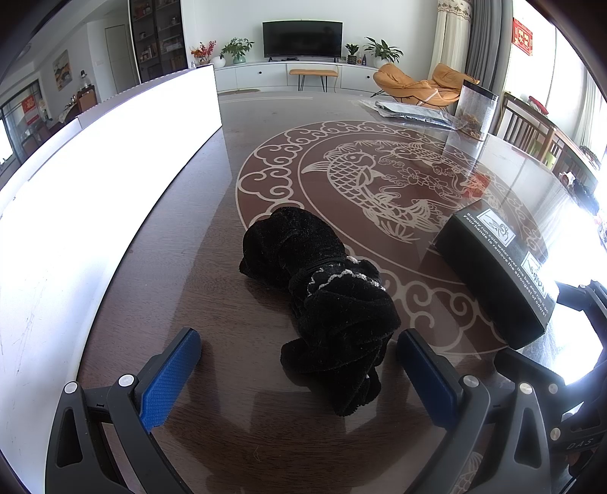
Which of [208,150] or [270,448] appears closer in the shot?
[270,448]

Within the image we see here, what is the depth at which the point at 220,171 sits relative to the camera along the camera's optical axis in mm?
206

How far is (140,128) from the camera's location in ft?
0.438

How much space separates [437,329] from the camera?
0.114 m

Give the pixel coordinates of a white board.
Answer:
[95,182]

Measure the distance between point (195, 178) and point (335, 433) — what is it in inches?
9.08

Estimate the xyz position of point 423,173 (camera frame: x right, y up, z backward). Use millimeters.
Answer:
(135, 97, -210)

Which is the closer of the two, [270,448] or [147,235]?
[270,448]

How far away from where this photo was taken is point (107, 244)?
12.5 centimetres

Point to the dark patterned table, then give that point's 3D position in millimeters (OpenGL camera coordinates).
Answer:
[228, 160], at (-72, 108, -220)

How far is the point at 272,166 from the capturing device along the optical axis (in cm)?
20.8

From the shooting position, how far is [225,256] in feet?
0.477

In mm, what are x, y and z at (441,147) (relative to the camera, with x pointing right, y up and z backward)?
(211, 170, -262)

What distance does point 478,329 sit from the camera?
4.37 inches

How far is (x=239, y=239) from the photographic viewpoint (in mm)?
154

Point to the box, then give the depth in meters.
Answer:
(497, 277), 0.103 meters

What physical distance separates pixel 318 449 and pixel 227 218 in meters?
0.158

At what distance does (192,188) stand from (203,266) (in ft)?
0.310

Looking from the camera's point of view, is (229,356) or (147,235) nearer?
(229,356)

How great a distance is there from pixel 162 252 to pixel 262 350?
102 millimetres
